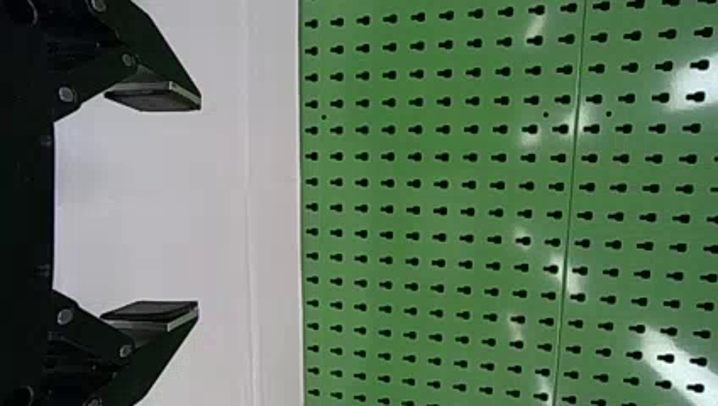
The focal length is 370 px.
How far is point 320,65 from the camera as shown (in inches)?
27.23

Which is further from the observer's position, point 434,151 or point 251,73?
point 434,151

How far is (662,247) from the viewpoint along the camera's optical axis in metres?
0.615

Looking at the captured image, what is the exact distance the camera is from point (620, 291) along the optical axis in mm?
634

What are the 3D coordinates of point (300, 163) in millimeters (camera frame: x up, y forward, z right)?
(85, 721, -118)

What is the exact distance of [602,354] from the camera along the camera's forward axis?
2.133 ft

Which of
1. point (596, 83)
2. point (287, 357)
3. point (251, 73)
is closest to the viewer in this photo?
point (251, 73)

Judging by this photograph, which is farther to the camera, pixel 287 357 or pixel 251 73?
pixel 287 357

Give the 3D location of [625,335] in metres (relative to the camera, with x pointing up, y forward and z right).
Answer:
(-0.229, 0.638, 0.468)

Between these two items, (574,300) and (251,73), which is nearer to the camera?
(251,73)

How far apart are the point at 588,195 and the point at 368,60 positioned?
0.459 m

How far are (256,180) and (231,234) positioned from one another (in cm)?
10.0

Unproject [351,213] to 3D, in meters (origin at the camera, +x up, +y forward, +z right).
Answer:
(-0.015, 0.713, -0.018)

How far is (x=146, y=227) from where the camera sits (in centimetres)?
34.2

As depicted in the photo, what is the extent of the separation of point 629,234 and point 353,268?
49.3 cm

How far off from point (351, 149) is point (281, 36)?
23.5 cm

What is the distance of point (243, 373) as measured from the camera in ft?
1.740

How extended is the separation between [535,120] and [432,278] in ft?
1.107

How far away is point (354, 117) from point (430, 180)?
0.608ft

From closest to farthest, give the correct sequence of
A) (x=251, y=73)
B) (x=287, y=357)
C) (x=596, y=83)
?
(x=251, y=73) < (x=596, y=83) < (x=287, y=357)

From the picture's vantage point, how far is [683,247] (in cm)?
61.3

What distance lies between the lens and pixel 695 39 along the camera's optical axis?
22.63 inches

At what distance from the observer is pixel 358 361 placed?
0.740 meters
